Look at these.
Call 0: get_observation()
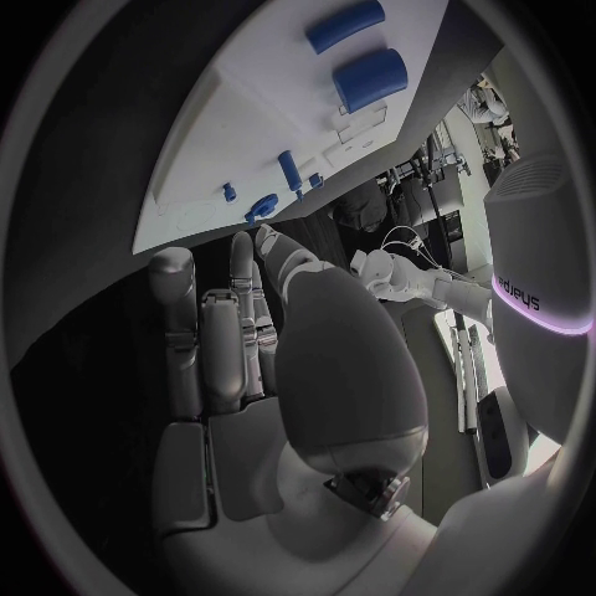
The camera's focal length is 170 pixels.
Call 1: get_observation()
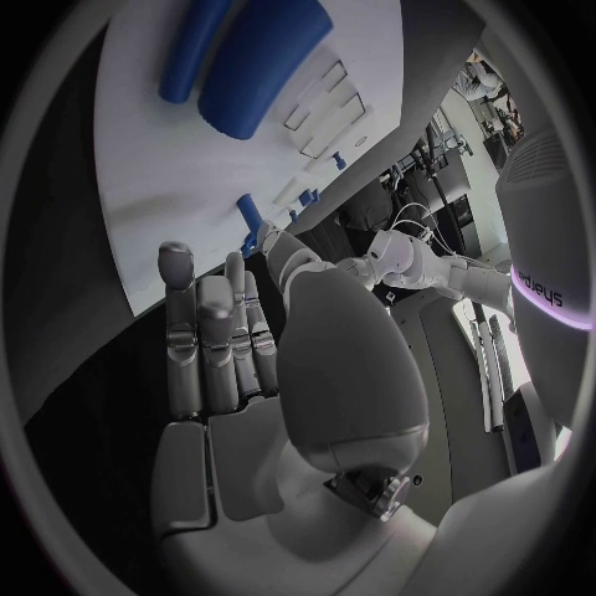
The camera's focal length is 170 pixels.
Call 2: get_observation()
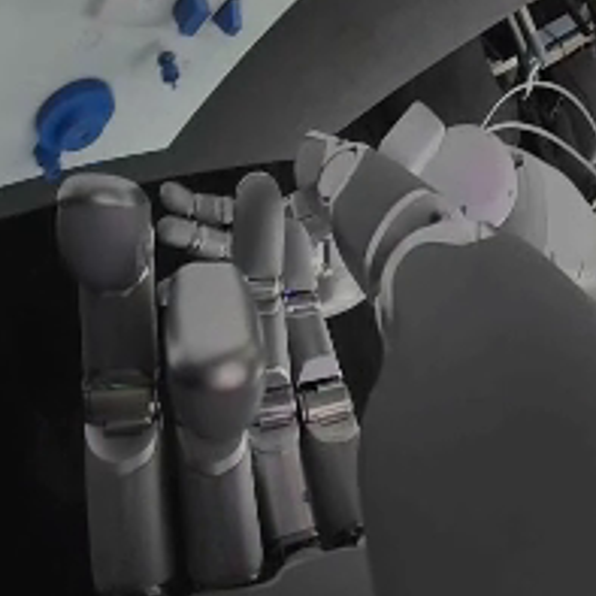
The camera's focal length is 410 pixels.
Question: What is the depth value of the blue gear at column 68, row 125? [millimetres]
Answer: Roughly 270 mm from the viewpoint.

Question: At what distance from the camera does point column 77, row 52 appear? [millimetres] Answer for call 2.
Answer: I'd say 232 mm.

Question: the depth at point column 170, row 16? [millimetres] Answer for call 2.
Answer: Roughly 250 mm.

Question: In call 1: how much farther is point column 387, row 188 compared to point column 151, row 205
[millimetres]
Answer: Just about 1243 mm.

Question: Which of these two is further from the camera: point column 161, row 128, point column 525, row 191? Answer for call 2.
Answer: It's point column 161, row 128.

